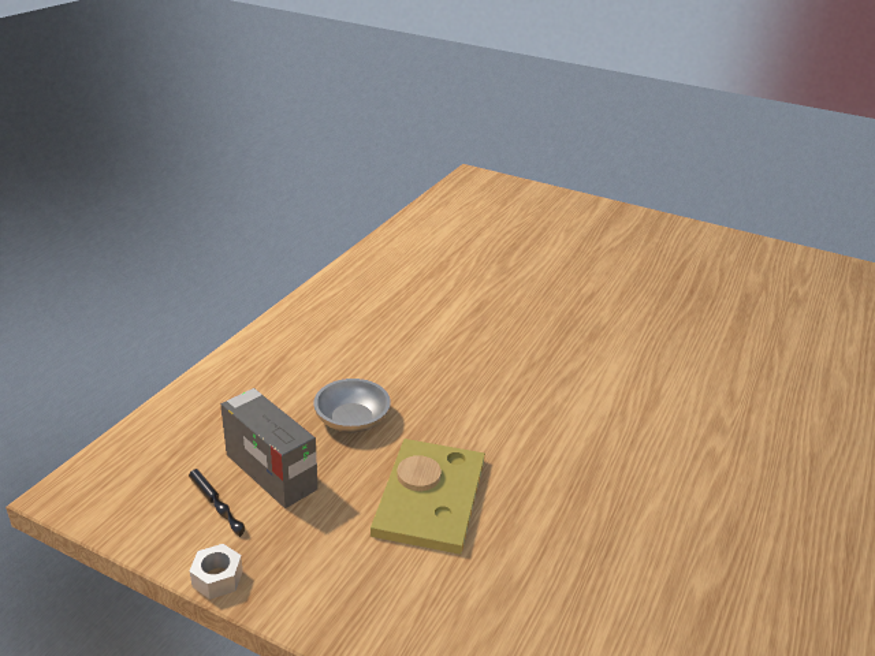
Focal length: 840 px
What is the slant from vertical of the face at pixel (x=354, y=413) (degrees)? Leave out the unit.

90

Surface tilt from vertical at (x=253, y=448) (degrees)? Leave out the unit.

0

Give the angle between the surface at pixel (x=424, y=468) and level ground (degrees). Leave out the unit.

0

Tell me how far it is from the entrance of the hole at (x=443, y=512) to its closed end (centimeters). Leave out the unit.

0.4

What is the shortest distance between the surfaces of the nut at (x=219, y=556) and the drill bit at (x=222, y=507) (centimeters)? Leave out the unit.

2.7

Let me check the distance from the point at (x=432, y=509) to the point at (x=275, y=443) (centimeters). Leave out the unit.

16.1

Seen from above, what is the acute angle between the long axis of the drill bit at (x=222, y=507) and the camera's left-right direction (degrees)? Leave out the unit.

50

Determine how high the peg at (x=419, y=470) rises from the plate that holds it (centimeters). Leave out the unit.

0.7

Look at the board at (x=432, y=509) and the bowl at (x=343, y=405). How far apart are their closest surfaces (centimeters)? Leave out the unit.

3.2

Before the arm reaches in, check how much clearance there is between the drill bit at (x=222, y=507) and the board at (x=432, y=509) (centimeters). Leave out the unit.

11.5

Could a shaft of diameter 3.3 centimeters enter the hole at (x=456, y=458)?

no

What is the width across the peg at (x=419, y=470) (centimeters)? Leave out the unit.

4.4

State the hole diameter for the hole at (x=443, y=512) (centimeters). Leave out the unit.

1.6

